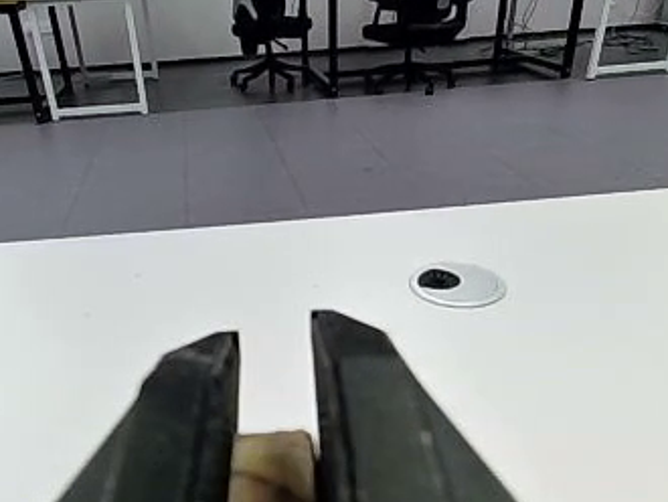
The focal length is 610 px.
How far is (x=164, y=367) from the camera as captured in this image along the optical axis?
0.075 meters

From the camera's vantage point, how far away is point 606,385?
0.310m

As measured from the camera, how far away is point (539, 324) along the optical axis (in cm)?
35.6

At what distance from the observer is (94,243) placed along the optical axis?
0.422 metres

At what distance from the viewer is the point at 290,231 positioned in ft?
1.469

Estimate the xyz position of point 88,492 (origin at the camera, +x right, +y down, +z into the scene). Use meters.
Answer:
(-0.025, 0.025, 0.058)

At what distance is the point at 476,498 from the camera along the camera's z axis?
6.2 cm

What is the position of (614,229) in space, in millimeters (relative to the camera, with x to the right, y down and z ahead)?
(190, -12, 467)

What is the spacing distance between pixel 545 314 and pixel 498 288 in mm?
33

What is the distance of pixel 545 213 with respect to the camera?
488 mm

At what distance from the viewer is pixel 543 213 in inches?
19.20

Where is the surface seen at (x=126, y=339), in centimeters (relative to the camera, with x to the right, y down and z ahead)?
(-11.4, 4.8, 32.3)

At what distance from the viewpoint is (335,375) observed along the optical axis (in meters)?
0.076

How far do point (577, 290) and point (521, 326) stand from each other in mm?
58

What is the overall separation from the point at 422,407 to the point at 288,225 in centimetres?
39.0

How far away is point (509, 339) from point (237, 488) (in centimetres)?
28.5
